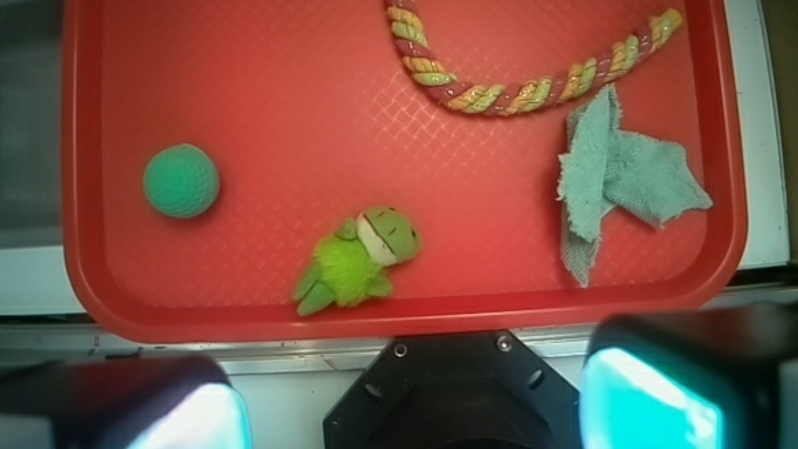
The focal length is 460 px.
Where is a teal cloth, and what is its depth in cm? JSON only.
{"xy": [612, 182], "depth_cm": 26.2}
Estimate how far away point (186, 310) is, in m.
0.264
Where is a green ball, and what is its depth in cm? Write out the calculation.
Location: (183, 179)
Endpoints: (155, 155), (207, 208)
Span in the image = sqrt((207 - 155)**2 + (208 - 155)**2) = 74 px
Actual span ~ 3.9 cm
Depth = focal length * actual span / span in the image = 460 * 3.9 / 74 = 24.2 cm
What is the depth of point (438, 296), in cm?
26.7
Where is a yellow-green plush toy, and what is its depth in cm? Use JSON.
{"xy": [355, 259], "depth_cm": 23.9}
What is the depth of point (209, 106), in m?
0.271
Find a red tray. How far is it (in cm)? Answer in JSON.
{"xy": [249, 30], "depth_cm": 27.3}
